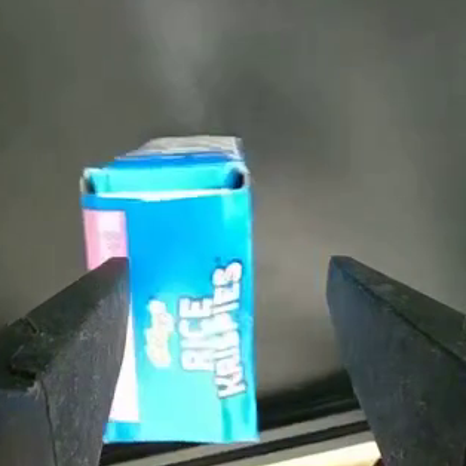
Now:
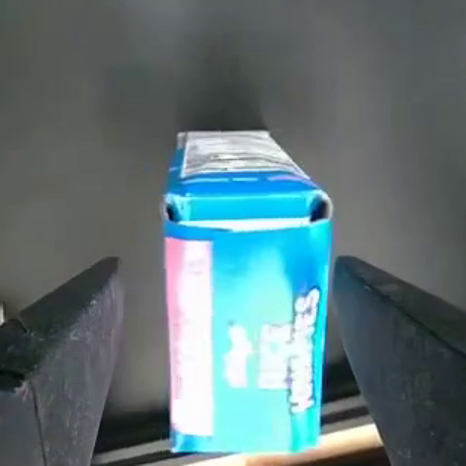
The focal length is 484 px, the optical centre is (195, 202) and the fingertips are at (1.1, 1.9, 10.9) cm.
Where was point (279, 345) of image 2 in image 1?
[200, 321]
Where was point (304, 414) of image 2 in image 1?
[236, 400]
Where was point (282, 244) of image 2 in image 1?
[195, 213]
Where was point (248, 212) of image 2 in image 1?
[164, 184]
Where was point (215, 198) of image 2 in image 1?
[132, 170]
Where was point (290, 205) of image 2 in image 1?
[205, 176]
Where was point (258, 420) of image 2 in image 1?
[187, 405]
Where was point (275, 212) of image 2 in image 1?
[191, 184]
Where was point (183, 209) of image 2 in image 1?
[99, 182]
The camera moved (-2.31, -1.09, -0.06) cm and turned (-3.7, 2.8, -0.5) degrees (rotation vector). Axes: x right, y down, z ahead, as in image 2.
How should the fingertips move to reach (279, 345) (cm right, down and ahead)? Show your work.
Match in image 1: (200, 321)
Lens distortion: small
Without the rotation = (200, 321) rotated by (3.7, -2.8, 0.5) degrees = (176, 288)
Disparity in x = 176 - 279 = -103 px
Pixels from centre = 176 - 195 = -19 px
Depth = (focal length * move right - pixels from centre * move ahead) / disparity = (484 * (-2.31) - (-19) * (-0.06)) / (-103) = (-1118.04 - 1.14) / (-103) = -1119.18 / (-103) = 10.9 cm
Right of the camera = (x - centre x) * depth / focal length = (279 - 195) * 10.9 / 484 = 1.9 cm
Down from the camera = (y - centre y) * depth / focal length = (345 - 202) * 10.9 / 484 = 3.2 cm
Offset = (right, down, depth) - fingertips = (1.9, 3.2, 10.9) - (1.1, 1.9, 10.9) = (0.8, 1.3, 0.0) cm
If I closed now, would that point be between the fingertips? maybe
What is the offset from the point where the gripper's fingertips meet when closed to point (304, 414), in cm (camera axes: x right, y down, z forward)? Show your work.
Match in image 1: (236, 400)
Lens distortion: small
Without the rotation = (236, 400) rotated by (3.7, -2.8, 0.5) degrees = (210, 364)
Disparity in x = 210 - 304 = -94 px
Pixels from centre = 210 - 195 = 15 px
Depth = (focal length * move right - pixels from centre * move ahead) / disparity = (484 * (-2.31) - 15 * (-0.06)) / (-94) = (-1118.04 - (-0.9)) / (-94) = -1117.14 / (-94) = 11.9 cm
Right of the camera = (x - centre x) * depth / focal length = (304 - 195) * 11.9 / 484 = 2.7 cm
Down from the camera = (y - centre y) * depth / focal length = (414 - 202) * 11.9 / 484 = 5.2 cm
Offset = (right, down, depth) - fingertips = (2.7, 5.2, 11.9) - (1.1, 1.9, 10.9) = (1.6, 3.3, 1.0) cm
If I closed now, would that point be between the fingertips? no
